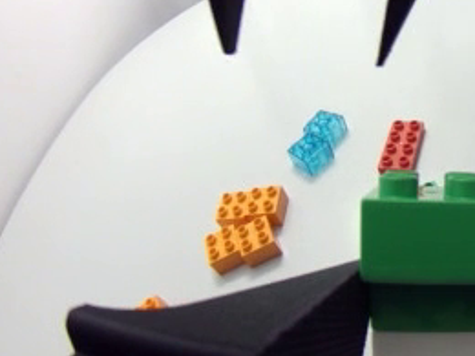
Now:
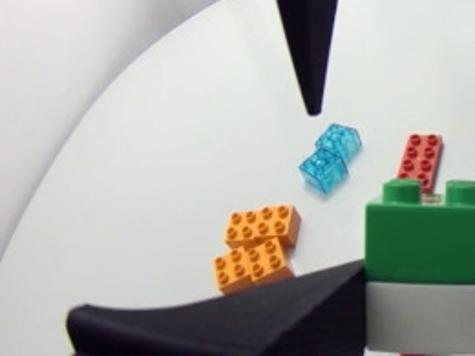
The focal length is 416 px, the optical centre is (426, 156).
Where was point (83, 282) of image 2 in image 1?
[75, 265]
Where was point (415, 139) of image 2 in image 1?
[398, 125]
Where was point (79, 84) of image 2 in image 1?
[74, 75]
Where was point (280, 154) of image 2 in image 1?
[269, 140]
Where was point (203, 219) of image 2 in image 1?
[195, 201]
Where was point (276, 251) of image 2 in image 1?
[265, 228]
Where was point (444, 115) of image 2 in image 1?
[427, 103]
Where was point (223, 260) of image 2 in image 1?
[214, 237]
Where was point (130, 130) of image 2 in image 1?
[124, 119]
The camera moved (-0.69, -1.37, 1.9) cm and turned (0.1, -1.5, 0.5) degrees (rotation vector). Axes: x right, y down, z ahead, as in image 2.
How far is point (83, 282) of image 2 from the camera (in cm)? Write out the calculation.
Same point in image 1: (75, 265)
Lens distortion: too large to triangulate
Estimated depth ≈ 33.2 cm
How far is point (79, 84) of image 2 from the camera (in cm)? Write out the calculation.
Same point in image 1: (74, 75)
Lens distortion: too large to triangulate
Estimated depth ≈ 62.4 cm
